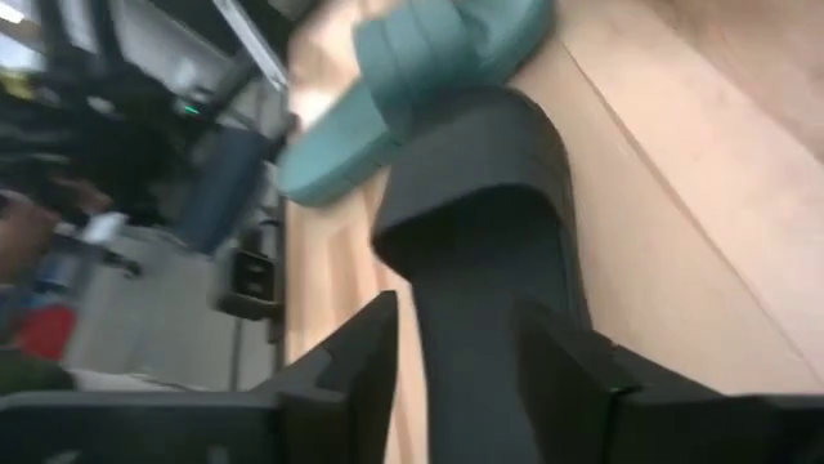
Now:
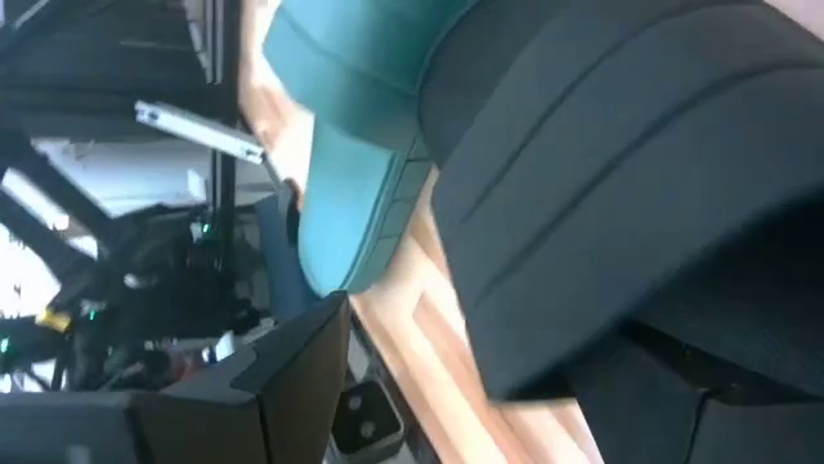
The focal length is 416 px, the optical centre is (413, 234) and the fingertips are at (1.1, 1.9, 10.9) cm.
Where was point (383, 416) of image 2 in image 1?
[267, 288]
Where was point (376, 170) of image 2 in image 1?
[370, 135]
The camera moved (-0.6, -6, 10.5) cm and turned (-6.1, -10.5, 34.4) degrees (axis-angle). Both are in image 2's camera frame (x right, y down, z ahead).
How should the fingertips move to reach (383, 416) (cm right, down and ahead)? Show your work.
Match in image 1: (267, 288)
Lens distortion: small
Without the rotation = (267, 288) rotated by (6.1, 10.5, -34.4) degrees = (385, 292)
Disparity in y = 292 − 416 = -124 px
Pixels from centre = 292 − 234 = 58 px
Depth = (focal length × move down − pixels from centre × move ahead) ÷ disparity = (416 × (-6) − 58 × 10.5) ÷ (-124) = (-2496 − 609) ÷ (-124) = -3105 ÷ (-124) = 25.0 cm
Right of the camera = (x − centre x) × depth ÷ focal length = (383 − 413) × 25.0 ÷ 416 = -1.8 cm
Down from the camera = (y − centre y) × depth ÷ focal length = (416 − 234) × 25.0 ÷ 416 = 10.9 cm
From the fingertips = (right, down, depth) − fingertips = (-1.8, 10.9, 25.0) − (1.1, 1.9, 10.9) = (-2.9, 9.0, 14.1) cm
Between the fingers? no
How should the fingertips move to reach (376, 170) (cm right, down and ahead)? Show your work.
Match in image 1: (370, 135)
Lens distortion: small
Without the rotation = (370, 135) rotated by (6.1, 10.5, -34.4) degrees = (380, 112)
Disparity in y = 112 − 170 = -58 px
Pixels from centre = 112 − 234 = -122 px
Depth = (focal length × move down − pixels from centre × move ahead) ÷ disparity = (416 × (-6) − (-122) × 10.5) ÷ (-58) = (-2496 − (-1281)) ÷ (-58) = -1215 ÷ (-58) = 20.9 cm
Right of the camera = (x − centre x) × depth ÷ focal length = (376 − 413) × 20.9 ÷ 416 = -1.9 cm
Down from the camera = (y − centre y) × depth ÷ focal length = (170 − 234) × 20.9 ÷ 416 = -3.2 cm
From the fingertips = (right, down, depth) − fingertips = (-1.9, -3.2, 20.9) − (1.1, 1.9, 10.9) = (-3.0, -5.1, 10.0) cm
Between the fingers? no
